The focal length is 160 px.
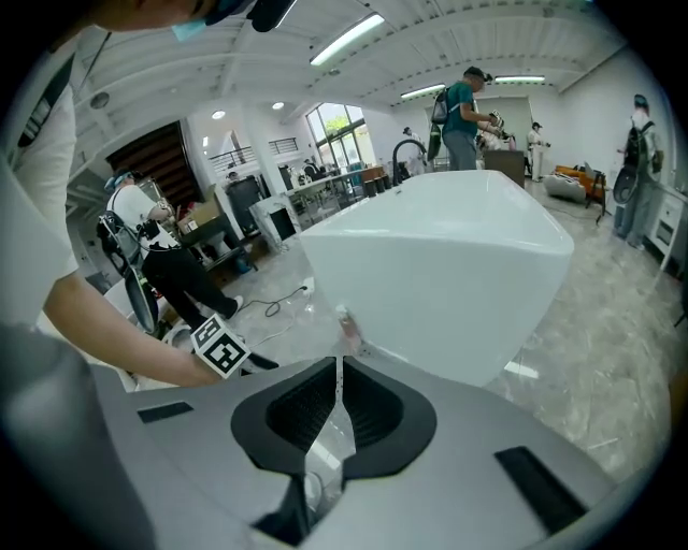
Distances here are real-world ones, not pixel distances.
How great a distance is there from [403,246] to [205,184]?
3.371 m

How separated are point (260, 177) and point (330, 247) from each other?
3.111 m

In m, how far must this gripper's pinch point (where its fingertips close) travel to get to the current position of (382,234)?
0.307

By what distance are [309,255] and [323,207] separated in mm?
2731

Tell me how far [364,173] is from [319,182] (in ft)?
6.197

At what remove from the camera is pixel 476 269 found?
25.2cm

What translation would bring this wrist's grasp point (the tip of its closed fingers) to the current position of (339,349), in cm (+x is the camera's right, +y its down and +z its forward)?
(-0.6, 31.7, 68.0)

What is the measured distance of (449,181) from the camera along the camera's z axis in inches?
45.23

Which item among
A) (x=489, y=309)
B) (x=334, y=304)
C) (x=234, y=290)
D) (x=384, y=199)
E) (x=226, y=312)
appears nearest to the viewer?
(x=489, y=309)

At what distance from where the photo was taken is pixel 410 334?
1.638 feet

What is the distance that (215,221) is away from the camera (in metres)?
1.633

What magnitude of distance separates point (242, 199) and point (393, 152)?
2.532m

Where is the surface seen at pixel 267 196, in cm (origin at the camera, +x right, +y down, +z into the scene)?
(-136.3, -147.6, 266.1)

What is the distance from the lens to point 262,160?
218.5cm

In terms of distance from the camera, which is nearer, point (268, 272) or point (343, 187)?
point (268, 272)

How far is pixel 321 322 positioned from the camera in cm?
97.8

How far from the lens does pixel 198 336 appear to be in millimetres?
212

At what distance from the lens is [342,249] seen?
1.551ft

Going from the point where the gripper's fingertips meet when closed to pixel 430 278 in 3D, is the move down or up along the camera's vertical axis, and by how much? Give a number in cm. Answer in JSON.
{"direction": "up", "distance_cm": 4.8}

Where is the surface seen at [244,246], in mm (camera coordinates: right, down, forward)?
(-1446, -450, 2206)

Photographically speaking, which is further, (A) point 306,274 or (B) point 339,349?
(A) point 306,274

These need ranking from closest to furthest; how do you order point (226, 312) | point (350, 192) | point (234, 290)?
point (226, 312) < point (234, 290) < point (350, 192)

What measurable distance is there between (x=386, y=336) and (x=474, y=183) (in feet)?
4.653

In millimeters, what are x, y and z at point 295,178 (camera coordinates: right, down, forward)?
(-813, -1707, 2545)

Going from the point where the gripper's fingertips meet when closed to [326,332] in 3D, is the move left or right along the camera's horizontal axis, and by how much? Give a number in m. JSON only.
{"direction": "left", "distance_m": 0.082}

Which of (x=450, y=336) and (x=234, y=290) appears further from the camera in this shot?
(x=234, y=290)

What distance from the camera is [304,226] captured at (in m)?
2.967
